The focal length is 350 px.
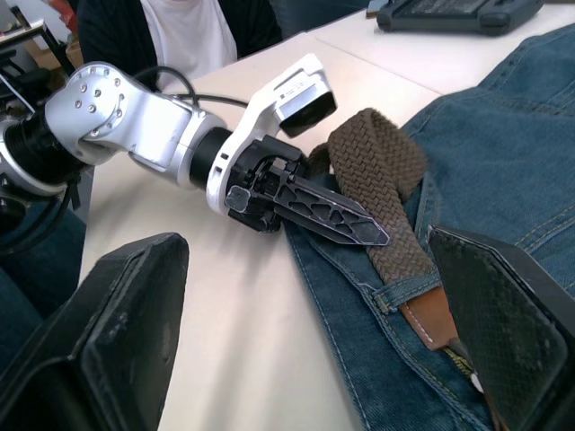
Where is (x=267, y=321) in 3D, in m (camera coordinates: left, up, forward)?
(0.012, -0.065, 0.209)

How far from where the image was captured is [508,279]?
0.214 feet

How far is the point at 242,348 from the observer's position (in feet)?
0.659

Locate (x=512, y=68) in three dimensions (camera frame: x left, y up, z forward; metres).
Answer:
(-0.211, 0.133, 0.330)

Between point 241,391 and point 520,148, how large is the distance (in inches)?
9.74

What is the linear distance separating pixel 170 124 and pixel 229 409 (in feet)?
0.575

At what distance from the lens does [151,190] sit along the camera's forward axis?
1.204 feet

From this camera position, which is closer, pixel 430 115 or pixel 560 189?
pixel 560 189

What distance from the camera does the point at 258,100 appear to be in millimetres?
224

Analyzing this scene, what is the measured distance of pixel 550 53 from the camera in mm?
329

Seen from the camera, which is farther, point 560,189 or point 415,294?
point 560,189

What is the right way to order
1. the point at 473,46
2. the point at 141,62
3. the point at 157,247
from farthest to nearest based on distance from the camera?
the point at 141,62
the point at 473,46
the point at 157,247

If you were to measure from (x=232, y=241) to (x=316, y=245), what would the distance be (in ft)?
0.239

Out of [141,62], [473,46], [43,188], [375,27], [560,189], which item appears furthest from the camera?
[141,62]

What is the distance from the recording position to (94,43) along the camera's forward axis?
0.781m

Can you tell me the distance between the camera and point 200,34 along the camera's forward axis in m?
0.842

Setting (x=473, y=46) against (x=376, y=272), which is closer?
(x=376, y=272)

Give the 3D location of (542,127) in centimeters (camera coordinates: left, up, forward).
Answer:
(-19.1, 6.2, 26.5)

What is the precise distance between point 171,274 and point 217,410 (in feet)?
0.427

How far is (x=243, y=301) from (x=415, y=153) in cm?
15.4

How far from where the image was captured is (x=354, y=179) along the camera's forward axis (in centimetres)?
23.1

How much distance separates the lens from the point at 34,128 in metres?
0.250

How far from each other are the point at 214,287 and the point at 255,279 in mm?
30
